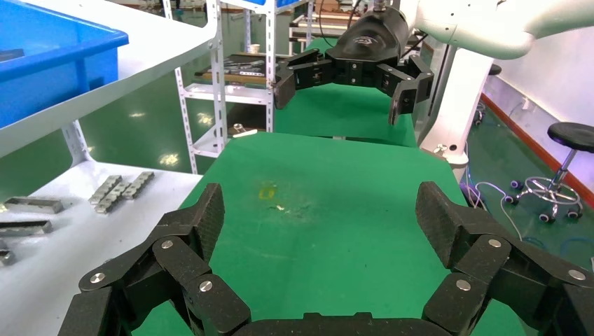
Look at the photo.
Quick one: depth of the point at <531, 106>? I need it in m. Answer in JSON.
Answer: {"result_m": 2.70}
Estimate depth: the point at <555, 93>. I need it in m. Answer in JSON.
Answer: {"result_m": 2.45}
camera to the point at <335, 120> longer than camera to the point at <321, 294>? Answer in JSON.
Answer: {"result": true}
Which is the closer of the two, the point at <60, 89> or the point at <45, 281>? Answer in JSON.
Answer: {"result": "point at <60, 89>"}
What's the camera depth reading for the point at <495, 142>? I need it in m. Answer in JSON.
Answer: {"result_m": 2.75}
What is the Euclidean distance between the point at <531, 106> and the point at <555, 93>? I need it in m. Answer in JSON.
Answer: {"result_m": 0.25}
